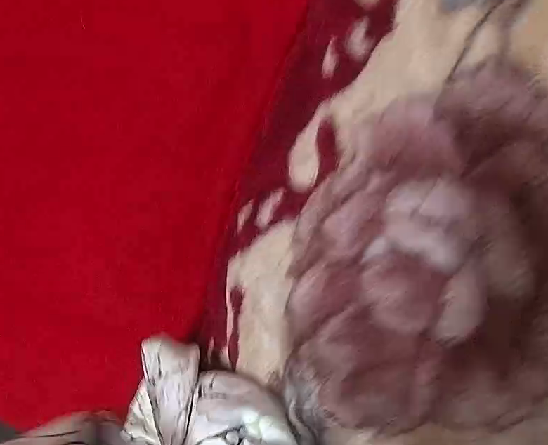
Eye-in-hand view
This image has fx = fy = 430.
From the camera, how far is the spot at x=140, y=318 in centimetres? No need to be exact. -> 39
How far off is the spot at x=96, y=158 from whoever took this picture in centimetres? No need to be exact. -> 34
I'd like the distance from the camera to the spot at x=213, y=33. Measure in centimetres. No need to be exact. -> 30
